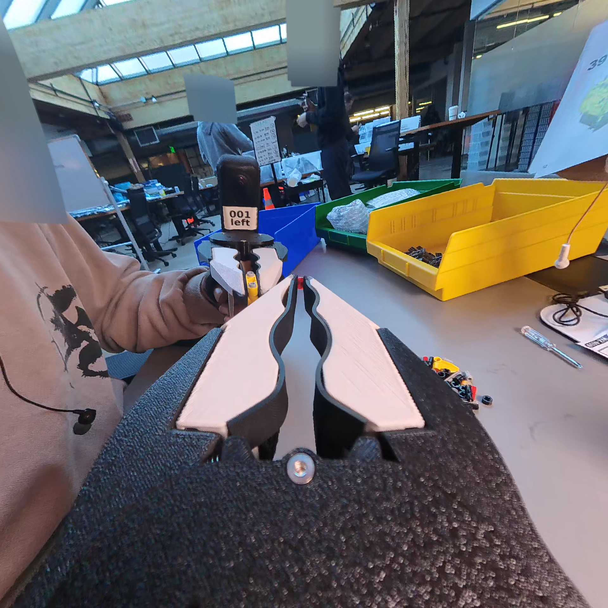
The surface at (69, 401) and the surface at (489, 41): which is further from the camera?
the surface at (489, 41)
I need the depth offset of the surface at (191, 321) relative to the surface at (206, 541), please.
33.3 cm
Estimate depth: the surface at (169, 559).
4.0 cm
